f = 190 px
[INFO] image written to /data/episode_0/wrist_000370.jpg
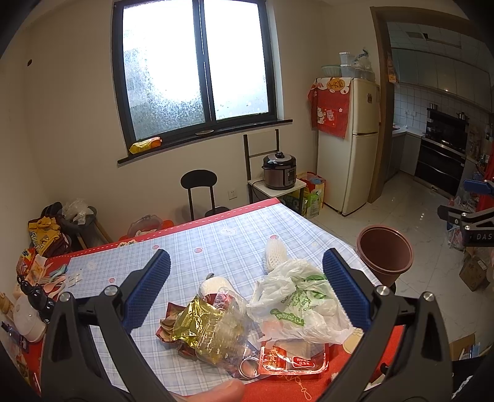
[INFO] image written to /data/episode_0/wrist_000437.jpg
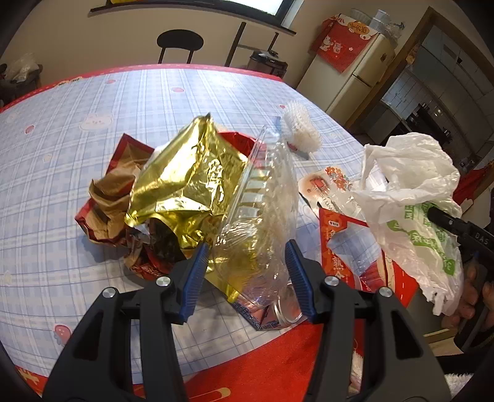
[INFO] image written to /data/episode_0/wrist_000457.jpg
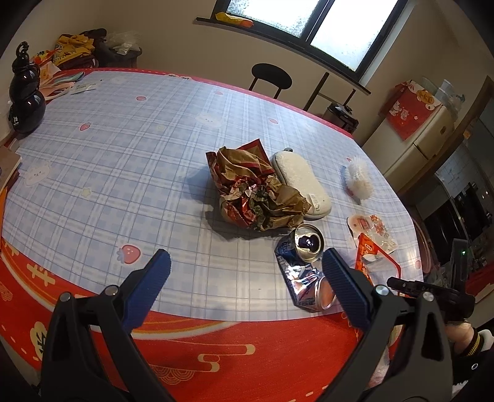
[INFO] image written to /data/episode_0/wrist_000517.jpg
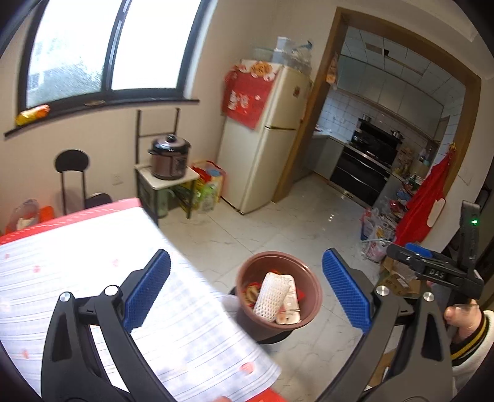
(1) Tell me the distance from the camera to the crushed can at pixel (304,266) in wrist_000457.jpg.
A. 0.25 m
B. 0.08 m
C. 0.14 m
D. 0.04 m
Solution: A
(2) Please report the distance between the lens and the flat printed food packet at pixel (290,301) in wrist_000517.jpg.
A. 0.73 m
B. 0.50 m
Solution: B
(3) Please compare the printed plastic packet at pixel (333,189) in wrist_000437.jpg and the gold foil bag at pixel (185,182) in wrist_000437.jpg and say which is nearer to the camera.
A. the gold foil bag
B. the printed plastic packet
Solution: A
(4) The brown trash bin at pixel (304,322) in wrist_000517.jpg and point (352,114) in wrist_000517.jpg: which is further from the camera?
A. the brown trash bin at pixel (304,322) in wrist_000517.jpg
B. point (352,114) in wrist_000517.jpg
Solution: B
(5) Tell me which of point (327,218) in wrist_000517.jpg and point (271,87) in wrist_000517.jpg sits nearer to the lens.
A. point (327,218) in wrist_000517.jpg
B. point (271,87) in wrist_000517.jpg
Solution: B
